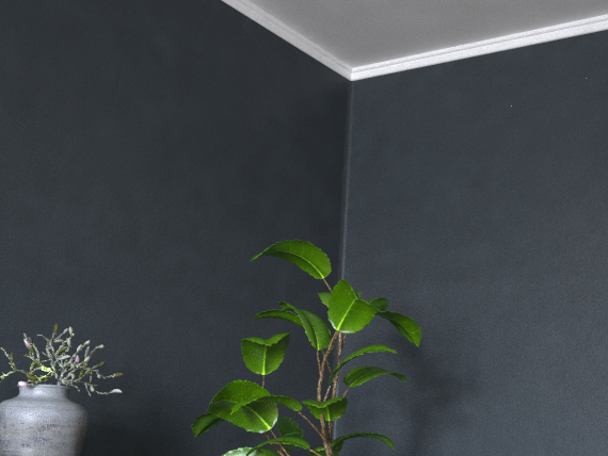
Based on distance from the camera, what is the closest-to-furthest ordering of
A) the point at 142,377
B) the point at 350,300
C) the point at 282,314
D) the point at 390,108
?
the point at 350,300 < the point at 282,314 < the point at 142,377 < the point at 390,108

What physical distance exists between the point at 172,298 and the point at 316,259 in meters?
0.66

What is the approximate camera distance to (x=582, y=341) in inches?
138

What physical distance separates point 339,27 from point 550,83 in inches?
35.5

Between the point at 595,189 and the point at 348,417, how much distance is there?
1.41 m

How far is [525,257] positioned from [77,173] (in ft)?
5.72

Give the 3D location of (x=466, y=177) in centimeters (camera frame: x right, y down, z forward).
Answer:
(68, -21, 395)

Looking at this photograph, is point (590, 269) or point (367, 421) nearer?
point (590, 269)

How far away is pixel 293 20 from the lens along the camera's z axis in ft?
13.0

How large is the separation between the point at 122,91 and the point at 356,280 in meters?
1.42

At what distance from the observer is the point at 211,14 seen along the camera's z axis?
3.67 metres

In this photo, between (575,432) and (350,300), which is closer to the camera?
(350,300)

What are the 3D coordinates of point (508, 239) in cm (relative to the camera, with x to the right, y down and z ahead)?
(82, 4, 377)

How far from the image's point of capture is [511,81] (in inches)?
154

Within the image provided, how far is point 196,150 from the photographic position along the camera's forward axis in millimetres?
3533

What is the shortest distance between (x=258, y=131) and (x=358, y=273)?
0.79m

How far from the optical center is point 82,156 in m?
3.10

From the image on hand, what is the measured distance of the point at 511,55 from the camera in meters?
3.95

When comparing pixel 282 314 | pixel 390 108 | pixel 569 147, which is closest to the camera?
pixel 282 314

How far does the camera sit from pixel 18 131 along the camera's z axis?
9.54 feet

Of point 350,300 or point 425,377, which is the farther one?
point 425,377

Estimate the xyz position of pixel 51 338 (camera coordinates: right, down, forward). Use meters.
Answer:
(-0.70, 0.31, 2.66)

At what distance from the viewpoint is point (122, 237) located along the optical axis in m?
3.20
